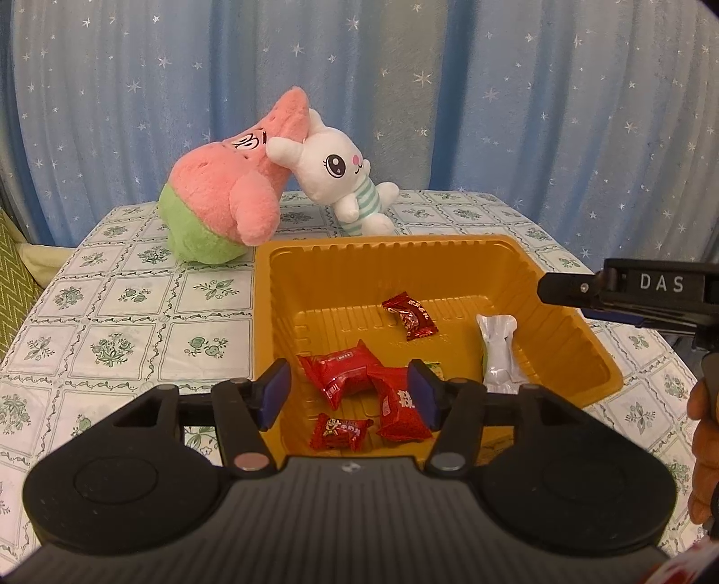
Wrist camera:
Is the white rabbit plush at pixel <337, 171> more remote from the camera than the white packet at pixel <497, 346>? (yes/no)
Yes
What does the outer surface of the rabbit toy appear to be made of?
Soft plush fabric
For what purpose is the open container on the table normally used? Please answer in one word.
Storage
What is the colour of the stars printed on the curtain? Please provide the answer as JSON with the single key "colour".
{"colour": "white"}
